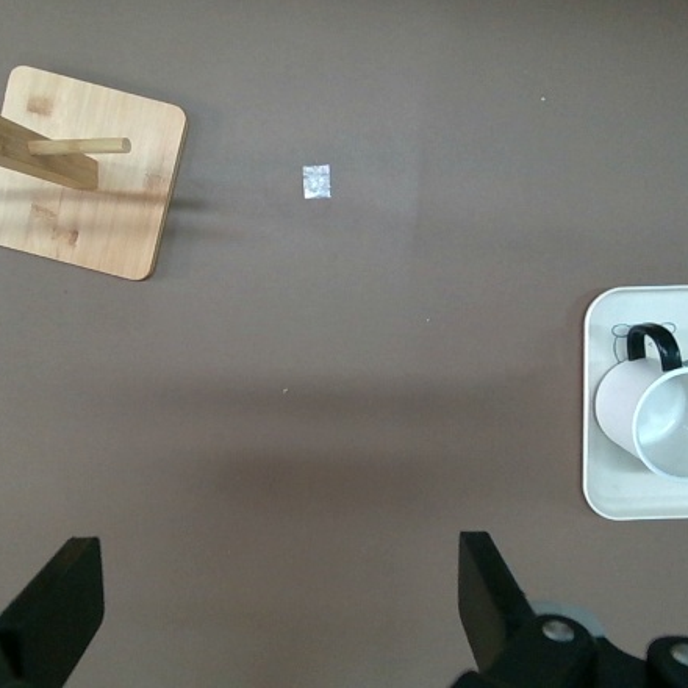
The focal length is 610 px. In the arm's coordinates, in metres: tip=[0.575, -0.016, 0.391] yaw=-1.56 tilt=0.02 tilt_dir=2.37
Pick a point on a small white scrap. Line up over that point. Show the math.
Small white scrap: pixel (315, 175)
Where the gripper would land: (317, 344)
Error right in the picture ~ 0.001 m
Error up in the picture ~ 0.153 m
Picture right, in the arm's axes = (cos(yaw), sin(yaw)) = (cos(-1.56), sin(-1.56)) = (0.011, -1.000)
Picture up, in the arm's axes = (-sin(yaw), cos(yaw)) = (1.000, 0.011)
Move = error right * picture right + error up * picture up = 0.001 * (0.011, -1.000) + 0.153 * (1.000, 0.011) = (0.153, 0.001) m
Goal = tip + move = (0.575, -0.016) + (0.153, 0.001) = (0.728, -0.015) m
Length of the move = sqrt(0.153**2 + 0.001**2) = 0.153 m
Already lined up (within 0.02 m)? 0.153 >= 0.02, so no
